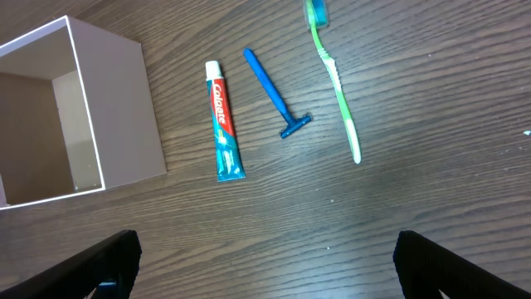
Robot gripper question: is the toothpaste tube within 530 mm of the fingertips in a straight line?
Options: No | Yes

Yes

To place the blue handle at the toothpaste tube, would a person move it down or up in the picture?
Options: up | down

down

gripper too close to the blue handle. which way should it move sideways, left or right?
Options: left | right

right

